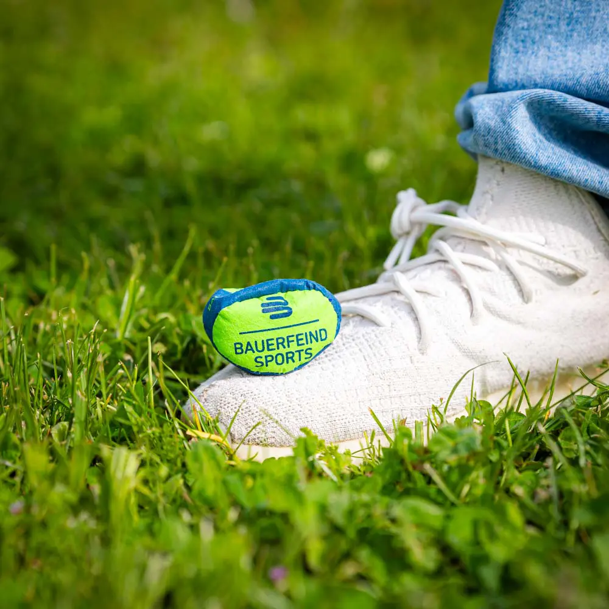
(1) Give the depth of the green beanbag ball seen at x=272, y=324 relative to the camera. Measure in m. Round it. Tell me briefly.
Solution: Its depth is about 0.49 meters.
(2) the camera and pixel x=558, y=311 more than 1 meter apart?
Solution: No
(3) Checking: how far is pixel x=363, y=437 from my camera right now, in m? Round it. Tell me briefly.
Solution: Approximately 0.49 meters.
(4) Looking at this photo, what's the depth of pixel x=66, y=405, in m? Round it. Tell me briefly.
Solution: The camera is 0.49 meters from pixel x=66, y=405.
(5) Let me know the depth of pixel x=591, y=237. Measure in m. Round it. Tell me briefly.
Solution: Maybe 0.53 meters.
